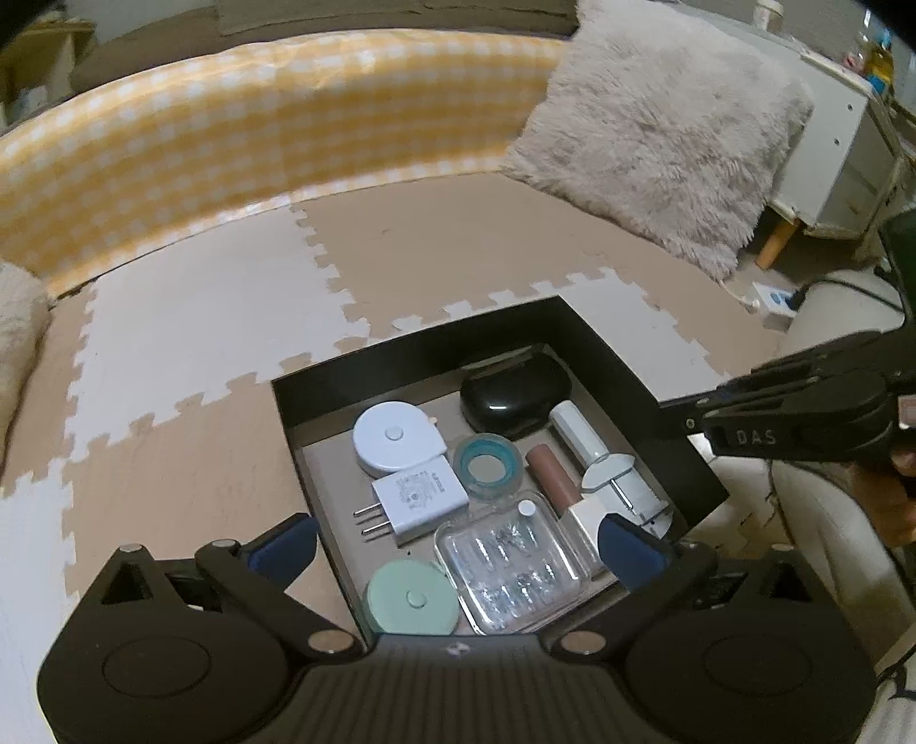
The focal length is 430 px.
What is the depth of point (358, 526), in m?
0.24
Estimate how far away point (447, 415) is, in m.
0.30
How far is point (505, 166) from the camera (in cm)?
56.5
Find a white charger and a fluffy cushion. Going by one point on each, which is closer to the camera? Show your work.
White charger: pixel (418, 497), depth: about 23.4 cm
Fluffy cushion: pixel (666, 127), depth: about 38.6 cm
Compare the depths: 23.4 < 38.6
Answer: white charger
